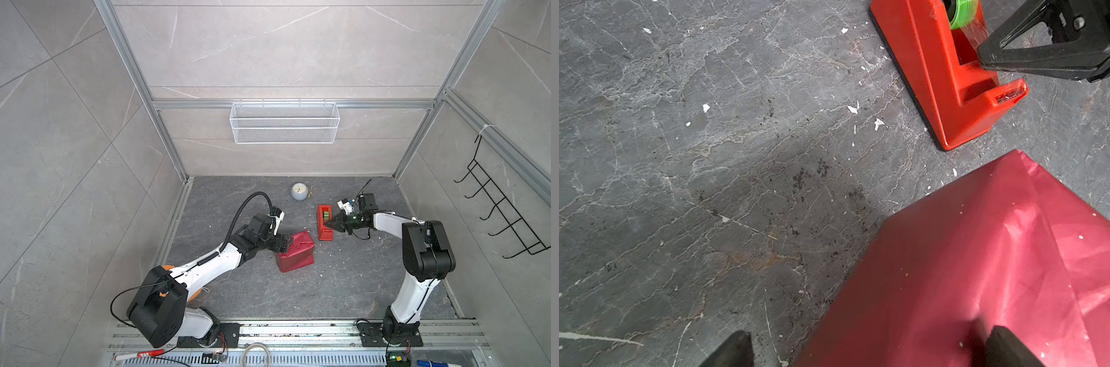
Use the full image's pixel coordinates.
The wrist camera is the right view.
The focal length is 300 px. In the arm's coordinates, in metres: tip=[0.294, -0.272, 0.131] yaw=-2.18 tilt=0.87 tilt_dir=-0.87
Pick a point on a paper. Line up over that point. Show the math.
Paper: at (977, 278)
Going straight down, the gripper lands at: (864, 350)
Offset right in the picture ≈ 0.032 m
Offset up in the picture ≈ 0.020 m
Picture right, in the arm's axes = (cos(yaw), sin(yaw)) = (cos(-2.18), sin(-2.18)) = (-0.572, -0.820)
Picture up, in the arm's axes = (-sin(yaw), cos(yaw)) = (0.820, -0.572)
Move = offset right · picture right + offset up · picture up = 0.032 · (-0.572, -0.820) + 0.020 · (0.820, -0.572) = (-0.002, -0.038) m
New position = tip + move = (0.294, -0.272) + (-0.002, -0.038) = (0.292, -0.310) m
Length of the move = √((-0.002)² + (-0.038)²) = 0.038 m
Already lined up (within 0.02 m)? 0.038 ≥ 0.02, so no
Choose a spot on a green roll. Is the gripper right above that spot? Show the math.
Green roll: at (958, 1)
Going straight down, the gripper lands at: (864, 350)
Offset right in the picture ≈ 0.086 m
Offset up in the picture ≈ 0.214 m
Picture right, in the arm's axes = (cos(yaw), sin(yaw)) = (cos(-2.18), sin(-2.18)) = (-0.572, -0.820)
Picture up, in the arm's axes = (-sin(yaw), cos(yaw)) = (0.820, -0.572)
Move = offset right · picture right + offset up · picture up = 0.086 · (-0.572, -0.820) + 0.214 · (0.820, -0.572) = (0.126, -0.193) m
New position = tip + move = (0.294, -0.272) + (0.126, -0.193) = (0.420, -0.465) m
Length of the move = √(0.126² + (-0.193)²) = 0.230 m
Lined up (within 0.02 m)? 0.230 ≥ 0.02, so no
